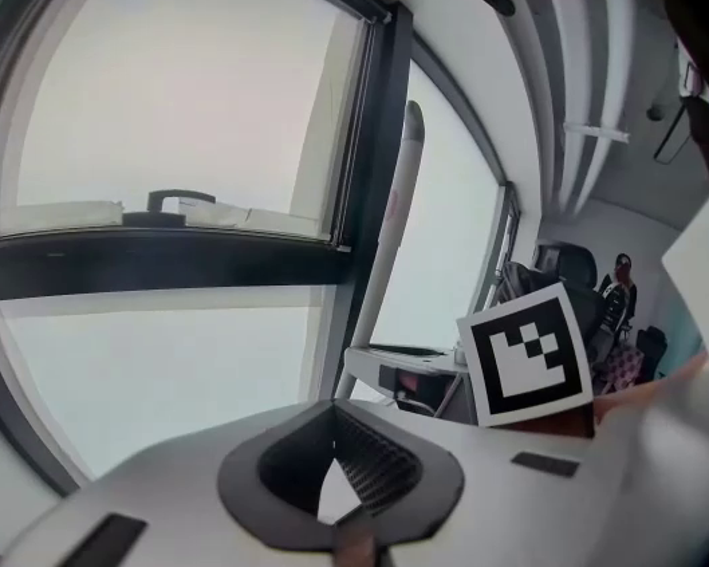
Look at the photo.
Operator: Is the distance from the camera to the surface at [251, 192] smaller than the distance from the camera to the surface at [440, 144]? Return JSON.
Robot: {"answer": true}
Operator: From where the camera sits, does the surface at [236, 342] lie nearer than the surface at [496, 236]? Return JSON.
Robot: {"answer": true}
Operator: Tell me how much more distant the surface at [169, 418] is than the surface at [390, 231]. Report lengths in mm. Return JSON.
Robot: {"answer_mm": 131}
